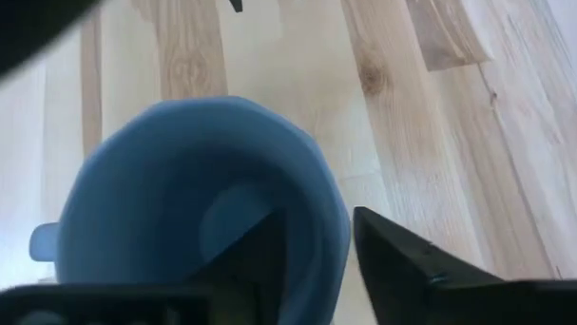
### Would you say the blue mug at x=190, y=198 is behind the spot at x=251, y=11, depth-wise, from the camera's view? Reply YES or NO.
NO

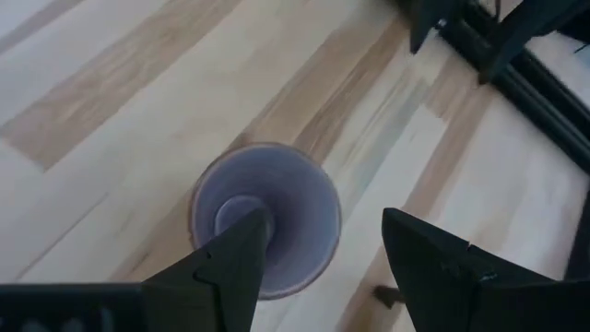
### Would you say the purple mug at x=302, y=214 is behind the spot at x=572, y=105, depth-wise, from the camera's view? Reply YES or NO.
NO

